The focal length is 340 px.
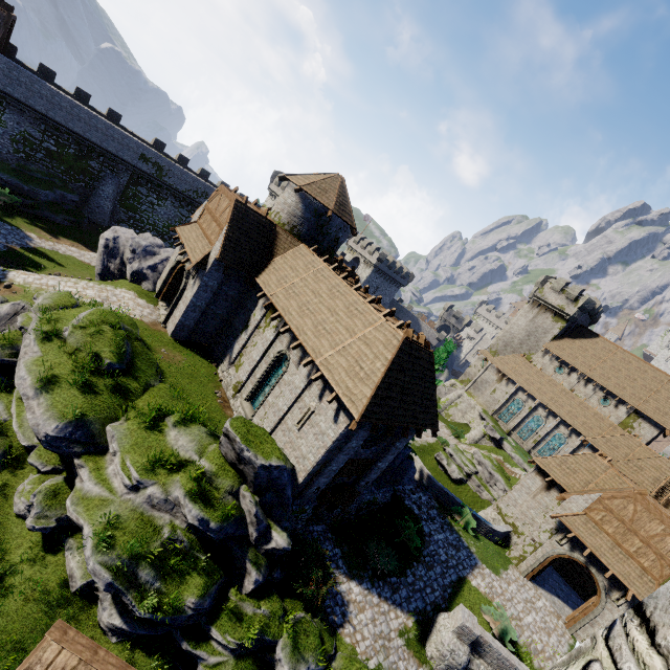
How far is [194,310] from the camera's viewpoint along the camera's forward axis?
66.9 feet

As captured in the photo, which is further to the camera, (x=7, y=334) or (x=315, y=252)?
(x=315, y=252)

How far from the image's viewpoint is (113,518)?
11.1 meters

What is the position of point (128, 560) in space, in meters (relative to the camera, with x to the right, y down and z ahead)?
(-6.66, 7.27, 10.79)

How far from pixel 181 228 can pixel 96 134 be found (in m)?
23.4

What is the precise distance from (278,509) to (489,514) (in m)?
22.0

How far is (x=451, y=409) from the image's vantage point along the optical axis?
161ft

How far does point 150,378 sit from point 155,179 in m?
33.9

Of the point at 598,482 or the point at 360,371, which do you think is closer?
the point at 360,371

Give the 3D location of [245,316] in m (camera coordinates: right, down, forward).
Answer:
(-5.65, -1.16, 21.16)

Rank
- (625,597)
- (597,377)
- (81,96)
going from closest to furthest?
(625,597) → (81,96) → (597,377)

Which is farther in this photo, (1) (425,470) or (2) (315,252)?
(1) (425,470)

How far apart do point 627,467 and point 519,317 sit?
2649 cm

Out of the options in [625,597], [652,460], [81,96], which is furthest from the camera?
[81,96]

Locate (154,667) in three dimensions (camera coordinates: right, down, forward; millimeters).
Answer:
(-6060, 11154, 11242)

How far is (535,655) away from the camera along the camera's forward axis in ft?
58.8

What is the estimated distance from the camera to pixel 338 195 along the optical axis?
22297 mm

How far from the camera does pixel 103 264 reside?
24.1 metres

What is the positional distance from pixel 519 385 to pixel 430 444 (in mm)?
16733

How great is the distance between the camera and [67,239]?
103 ft

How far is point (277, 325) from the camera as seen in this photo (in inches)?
722

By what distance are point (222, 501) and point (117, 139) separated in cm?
4060

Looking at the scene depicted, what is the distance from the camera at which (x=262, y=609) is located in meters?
12.3
